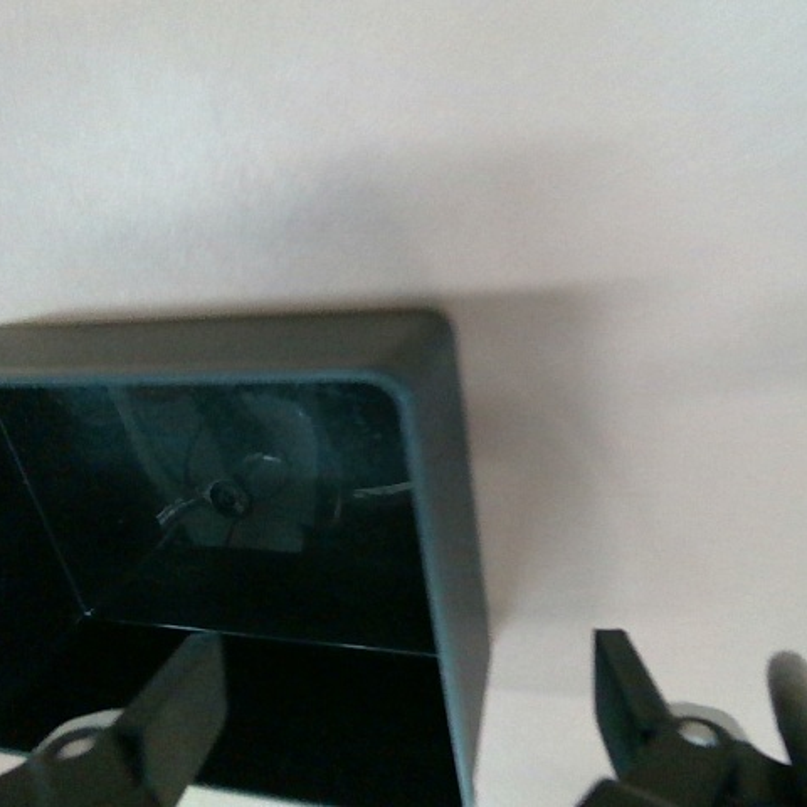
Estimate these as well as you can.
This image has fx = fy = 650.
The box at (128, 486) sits 282 millimeters from the gripper's fingertips.
